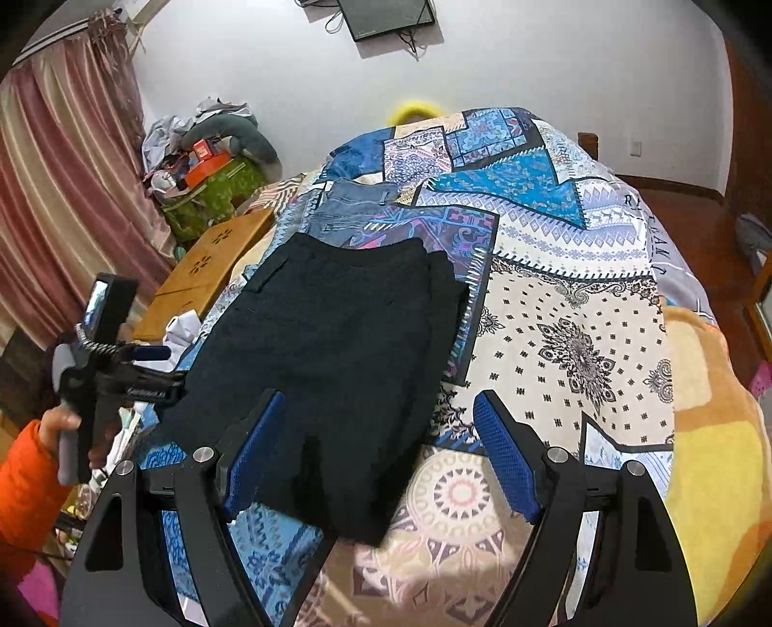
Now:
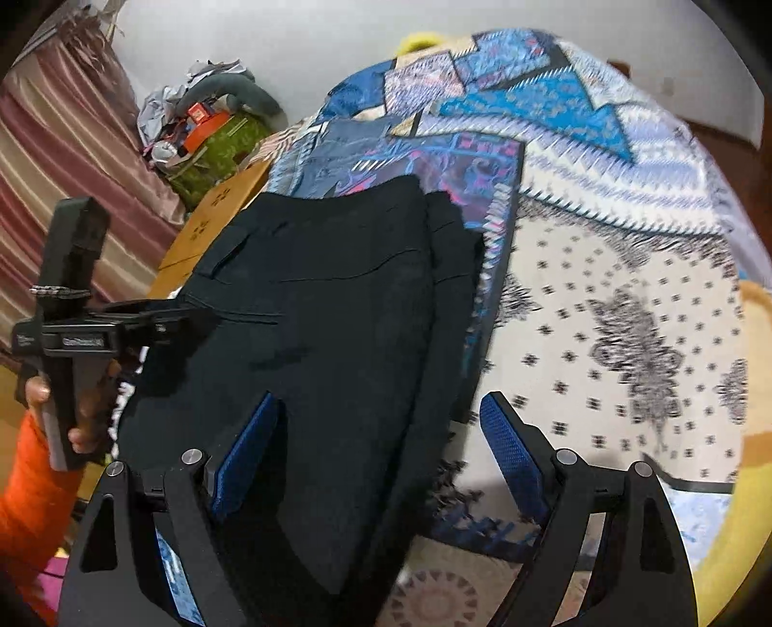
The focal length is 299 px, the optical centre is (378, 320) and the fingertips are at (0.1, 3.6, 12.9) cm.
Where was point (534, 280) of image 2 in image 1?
[500, 311]
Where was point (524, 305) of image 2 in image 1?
[494, 325]
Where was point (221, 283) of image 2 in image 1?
[265, 298]
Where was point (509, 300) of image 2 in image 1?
[484, 322]
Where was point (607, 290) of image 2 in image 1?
[553, 318]
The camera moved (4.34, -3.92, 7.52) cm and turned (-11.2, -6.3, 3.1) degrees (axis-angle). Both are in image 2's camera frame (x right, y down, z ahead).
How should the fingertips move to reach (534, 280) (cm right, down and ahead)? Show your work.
In image 1: (500, 311)
Lens distortion: noticeable, but triangulation still works here
Without the rotation = (500, 311) rotated by (11.2, 6.3, -3.1) degrees = (542, 241)
Parallax in y = 241 - 280 = -39 px
Pixels from centre = 241 - 320 = -79 px
Depth = (focal length × move down - pixels from centre × move ahead) / parallax = (299 × (-3.92) - (-79) × 7.52) / (-39) = (-1172.08 - (-594.08)) / (-39) = -578 / (-39) = 14.8 cm
Right of the camera ≈ 8.6 cm
Down from the camera ≈ -2.2 cm
From the fingertips = (right, down, depth) - fingertips = (8.6, -2.2, 14.8) - (0.1, 3.6, 12.9) = (8.5, -5.8, 1.9) cm
Would the fingertips close on that exact spot? no
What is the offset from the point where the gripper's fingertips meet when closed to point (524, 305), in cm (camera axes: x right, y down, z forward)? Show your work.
In image 1: (494, 325)
Lens distortion: small
Without the rotation = (494, 325) rotated by (11.2, 6.3, -3.1) degrees = (535, 257)
Parallax in y = 257 - 305 = -48 px
Pixels from centre = 257 - 320 = -63 px
Depth = (focal length × move down - pixels from centre × move ahead) / parallax = (299 × (-3.92) - (-63) × 7.52) / (-48) = (-1172.08 - (-473.76)) / (-48) = -698.32 / (-48) = 14.5 cm
Right of the camera ≈ 7.8 cm
Down from the camera ≈ -0.8 cm
From the fingertips = (right, down, depth) - fingertips = (7.8, -0.8, 14.5) - (0.1, 3.6, 12.9) = (7.7, -4.4, 1.6) cm
Would the fingertips close on that exact spot? no
